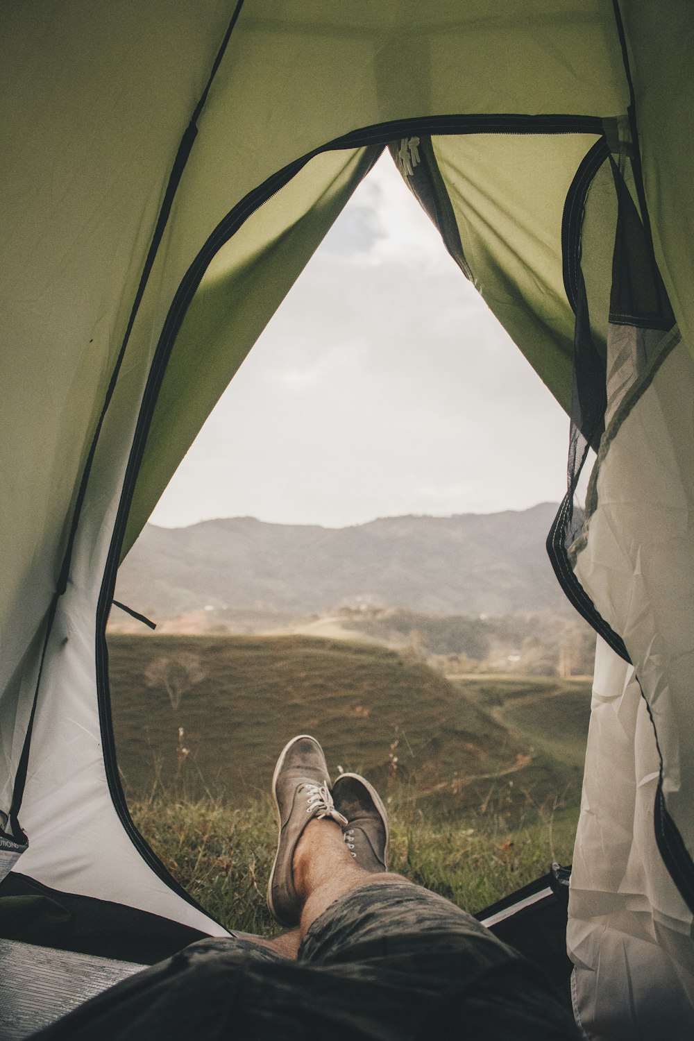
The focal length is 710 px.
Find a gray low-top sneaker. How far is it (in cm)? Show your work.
Pixel: (295, 817)
Edges: (280, 924), (307, 734)
Size in pixels = sqrt((307 - 280)^2 + (924 - 734)^2) = 192 px
True size ≈ 26.7 cm
Distance = focal length * true size / size in pixels = 710 * 26.7 / 192 = 98.7 cm
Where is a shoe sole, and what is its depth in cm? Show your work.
Pixel: (280, 822)
Edges: (272, 915), (293, 738)
Size in pixels = sqrt((293 - 272)^2 + (915 - 738)^2) = 178 px
True size ≈ 26.2 cm
Distance = focal length * true size / size in pixels = 710 * 26.2 / 178 = 104.5 cm
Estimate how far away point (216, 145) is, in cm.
79.7
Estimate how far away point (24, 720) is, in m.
0.81
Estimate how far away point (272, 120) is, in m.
0.78
